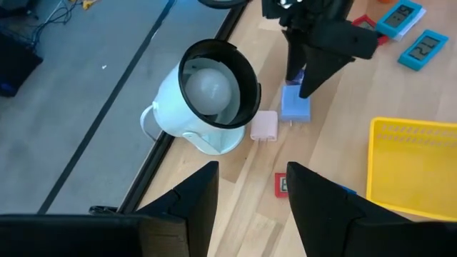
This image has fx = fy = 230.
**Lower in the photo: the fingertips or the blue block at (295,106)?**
the fingertips

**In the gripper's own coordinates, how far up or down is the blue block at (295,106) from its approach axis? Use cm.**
3.3 cm down

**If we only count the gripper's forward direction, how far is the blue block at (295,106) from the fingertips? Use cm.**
around 26.4 cm

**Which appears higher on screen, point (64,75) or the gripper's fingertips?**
point (64,75)

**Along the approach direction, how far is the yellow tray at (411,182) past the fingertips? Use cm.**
around 17.1 cm

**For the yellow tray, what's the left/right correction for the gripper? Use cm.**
23.4 cm to the right

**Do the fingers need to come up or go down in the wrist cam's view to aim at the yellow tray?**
down

